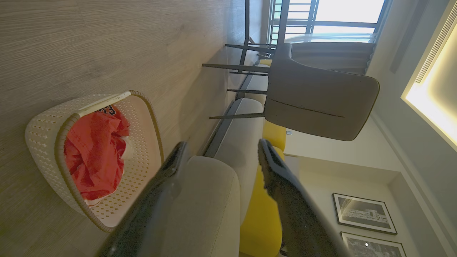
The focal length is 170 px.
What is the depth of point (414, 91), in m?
2.31
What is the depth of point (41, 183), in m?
0.35
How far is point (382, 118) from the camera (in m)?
3.13
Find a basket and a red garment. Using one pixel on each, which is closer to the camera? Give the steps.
Basket: pixel (50, 126), depth ≈ 26.6 cm
Red garment: pixel (94, 150), depth ≈ 38.2 cm
Comparison: 26.6 < 38.2
Closer to the camera: basket
